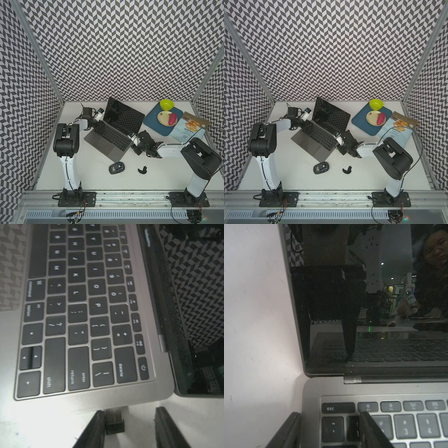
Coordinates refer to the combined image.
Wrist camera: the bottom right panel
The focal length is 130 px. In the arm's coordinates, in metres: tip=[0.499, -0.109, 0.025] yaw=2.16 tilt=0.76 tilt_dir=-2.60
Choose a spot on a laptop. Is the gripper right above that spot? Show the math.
Laptop: at (405, 391)
Going straight down, the gripper lands at: (318, 409)
Gap right in the picture ≈ 0.076 m
Gap up in the picture ≈ 0.012 m
Picture right, in the arm's axes = (cos(yaw), sin(yaw)) = (cos(2.16), sin(2.16)) = (-0.556, 0.831)
Picture up, in the arm's axes = (-sin(yaw), cos(yaw)) = (-0.831, -0.556)
Move = gap right · picture right + gap up · picture up = 0.076 · (-0.556, 0.831) + 0.012 · (-0.831, -0.556) = (-0.052, 0.056) m
Target = tip + move = (0.499, -0.109) + (-0.052, 0.056) = (0.447, -0.053) m
Distance to move = √((-0.052)² + 0.056²) = 0.076 m
Lined up (within 0.02 m)? 0.076 ≥ 0.02, so no
